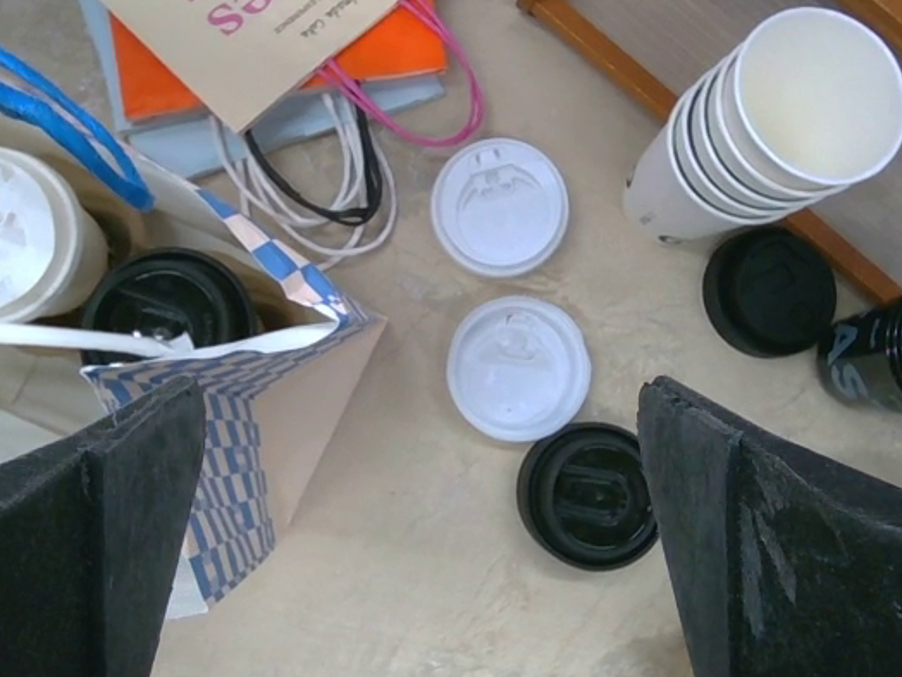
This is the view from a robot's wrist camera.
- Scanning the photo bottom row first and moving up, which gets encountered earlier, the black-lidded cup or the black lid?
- the black lid
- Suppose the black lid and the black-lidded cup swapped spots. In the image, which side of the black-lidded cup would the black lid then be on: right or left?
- left
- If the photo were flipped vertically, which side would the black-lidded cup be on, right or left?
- left
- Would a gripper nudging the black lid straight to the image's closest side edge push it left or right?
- right
